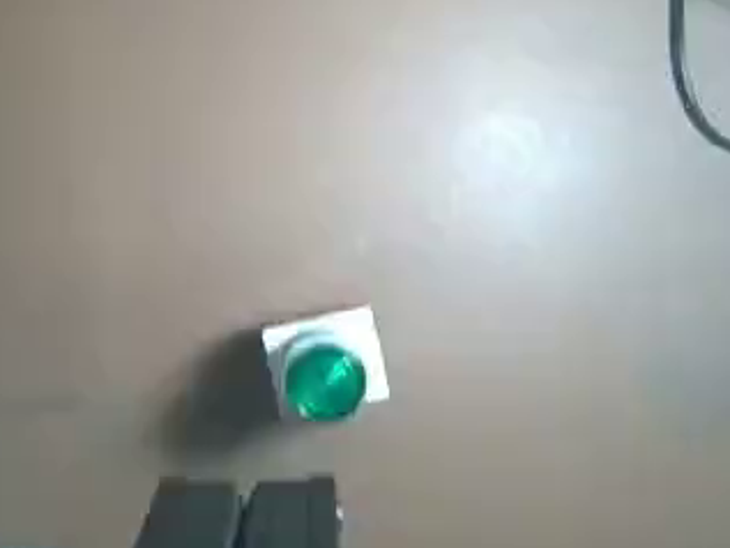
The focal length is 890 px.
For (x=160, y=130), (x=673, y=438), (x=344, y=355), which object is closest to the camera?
(x=344, y=355)

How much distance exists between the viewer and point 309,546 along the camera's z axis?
0.122 meters

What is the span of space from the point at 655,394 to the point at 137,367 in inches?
7.77

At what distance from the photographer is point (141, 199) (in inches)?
12.98

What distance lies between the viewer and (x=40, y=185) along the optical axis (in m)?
0.327

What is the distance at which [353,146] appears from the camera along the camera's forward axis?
0.333m

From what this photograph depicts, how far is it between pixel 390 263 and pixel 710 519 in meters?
0.158

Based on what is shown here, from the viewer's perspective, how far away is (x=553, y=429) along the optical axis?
0.347m

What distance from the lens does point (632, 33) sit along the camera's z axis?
0.336 m

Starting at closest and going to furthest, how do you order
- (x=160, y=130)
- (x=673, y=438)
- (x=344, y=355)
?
1. (x=344, y=355)
2. (x=160, y=130)
3. (x=673, y=438)

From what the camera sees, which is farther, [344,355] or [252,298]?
[252,298]

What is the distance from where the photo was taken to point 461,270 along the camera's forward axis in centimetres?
33.9

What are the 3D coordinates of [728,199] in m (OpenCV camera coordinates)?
(0.136, -0.028, 0.343)

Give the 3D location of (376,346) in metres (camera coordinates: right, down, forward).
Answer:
(0.003, 0.024, 0.295)

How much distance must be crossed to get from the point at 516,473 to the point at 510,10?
175 mm

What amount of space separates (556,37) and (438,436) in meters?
0.156

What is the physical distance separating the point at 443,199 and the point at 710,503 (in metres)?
0.156

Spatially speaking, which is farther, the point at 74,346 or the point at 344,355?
the point at 74,346

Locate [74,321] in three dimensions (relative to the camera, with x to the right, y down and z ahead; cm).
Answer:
(-11.0, 1.8, 33.2)

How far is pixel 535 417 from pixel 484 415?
1.9 centimetres

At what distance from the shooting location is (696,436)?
350 millimetres

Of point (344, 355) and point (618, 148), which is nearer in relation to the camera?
point (344, 355)

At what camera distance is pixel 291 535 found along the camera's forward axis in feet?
0.409
